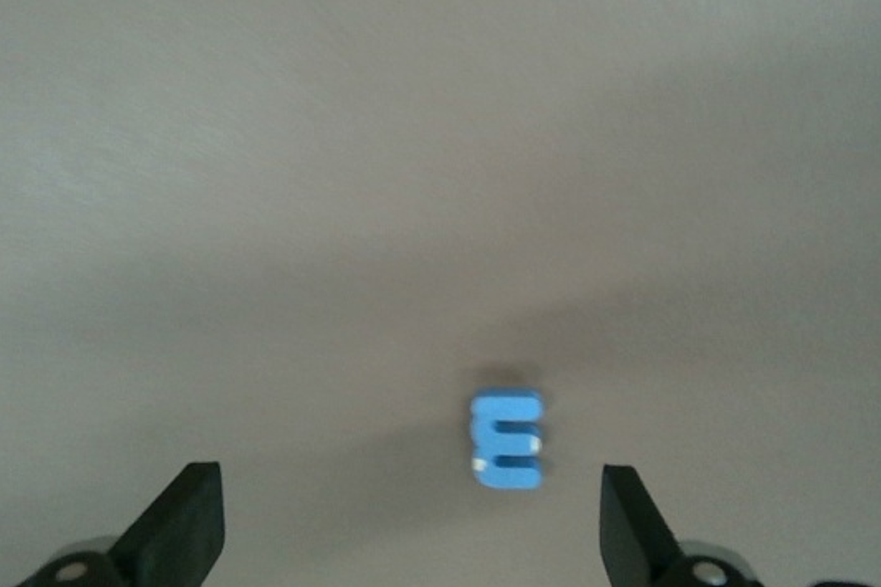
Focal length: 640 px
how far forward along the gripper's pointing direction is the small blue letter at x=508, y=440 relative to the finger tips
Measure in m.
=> 0.066
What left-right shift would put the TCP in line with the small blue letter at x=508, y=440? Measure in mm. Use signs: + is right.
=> +31
